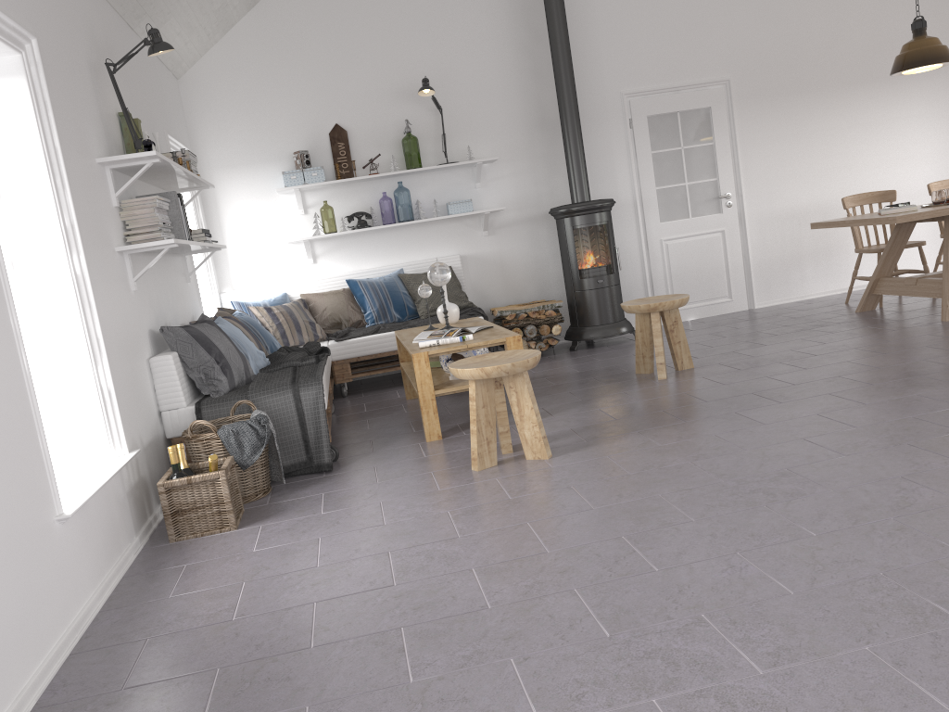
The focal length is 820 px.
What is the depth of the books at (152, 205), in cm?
418.2
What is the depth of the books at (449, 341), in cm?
462.4
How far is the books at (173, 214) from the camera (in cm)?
436.3
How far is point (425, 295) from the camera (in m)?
5.402
